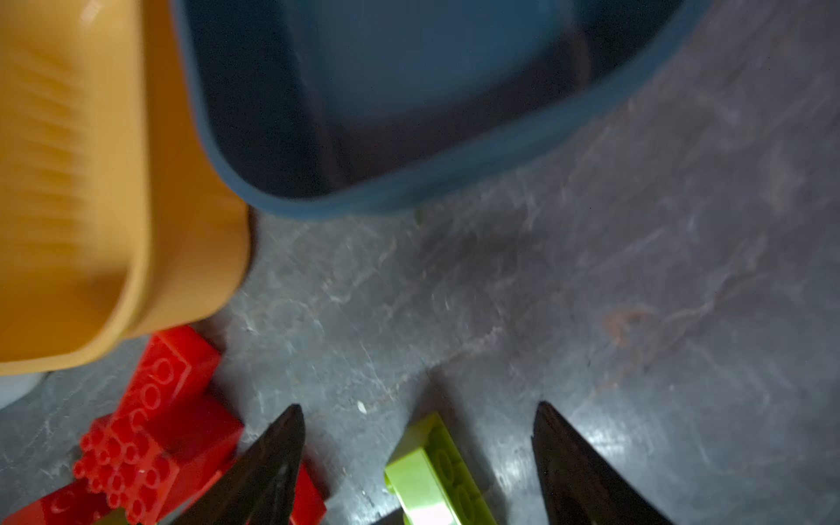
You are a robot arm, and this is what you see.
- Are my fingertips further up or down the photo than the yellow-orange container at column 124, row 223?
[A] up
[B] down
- B
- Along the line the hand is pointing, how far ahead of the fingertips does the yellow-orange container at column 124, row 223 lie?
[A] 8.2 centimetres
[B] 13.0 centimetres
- B
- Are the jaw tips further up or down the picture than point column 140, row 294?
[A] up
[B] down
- B
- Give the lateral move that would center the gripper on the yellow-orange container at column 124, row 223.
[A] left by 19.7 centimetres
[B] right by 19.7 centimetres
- A
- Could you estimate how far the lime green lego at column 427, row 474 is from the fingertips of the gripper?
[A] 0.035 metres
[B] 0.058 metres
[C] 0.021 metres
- A
